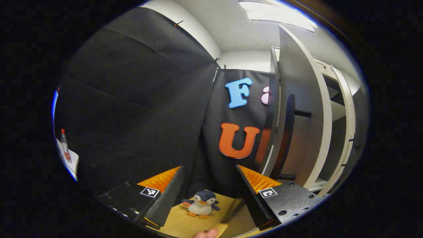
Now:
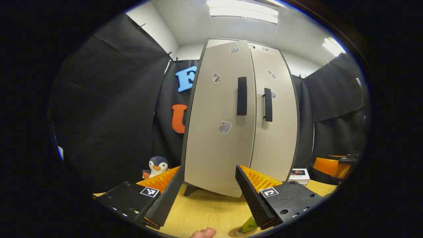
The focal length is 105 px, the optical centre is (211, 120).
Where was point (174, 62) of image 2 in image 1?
[223, 71]
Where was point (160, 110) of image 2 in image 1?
[206, 128]
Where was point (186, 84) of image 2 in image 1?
[238, 99]
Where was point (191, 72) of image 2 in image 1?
[244, 86]
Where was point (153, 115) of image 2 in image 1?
[198, 134]
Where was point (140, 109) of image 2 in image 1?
[184, 125]
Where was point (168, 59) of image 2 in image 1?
[216, 66]
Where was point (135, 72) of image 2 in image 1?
[179, 80]
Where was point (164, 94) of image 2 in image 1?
[213, 109]
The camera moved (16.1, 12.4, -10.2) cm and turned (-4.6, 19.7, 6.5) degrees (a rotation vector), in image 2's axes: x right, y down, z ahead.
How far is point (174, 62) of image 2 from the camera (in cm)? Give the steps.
Same point in image 1: (223, 71)
Lens distortion: too large to triangulate
Depth ≈ 110.2 cm
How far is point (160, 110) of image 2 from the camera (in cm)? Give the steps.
Same point in image 1: (206, 128)
Lens distortion: too large to triangulate
Depth ≈ 91.2 cm
